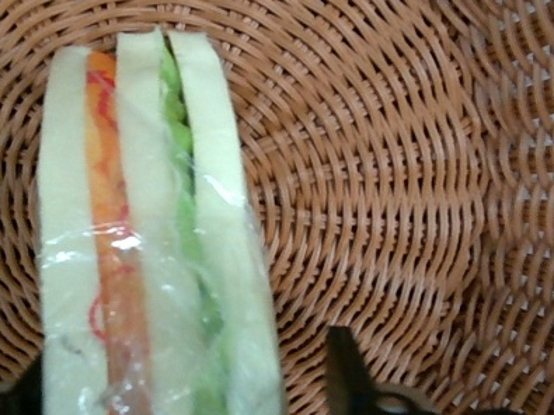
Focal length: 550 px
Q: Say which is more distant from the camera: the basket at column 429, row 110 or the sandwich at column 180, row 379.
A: The basket.
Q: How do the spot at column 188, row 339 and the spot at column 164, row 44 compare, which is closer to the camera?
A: The spot at column 188, row 339.
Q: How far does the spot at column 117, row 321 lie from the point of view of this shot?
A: ~11 centimetres.
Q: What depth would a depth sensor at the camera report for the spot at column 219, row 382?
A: ~11 centimetres.
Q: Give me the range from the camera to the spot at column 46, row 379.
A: ~11 centimetres.
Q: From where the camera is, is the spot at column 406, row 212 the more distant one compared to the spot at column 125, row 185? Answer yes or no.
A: Yes.
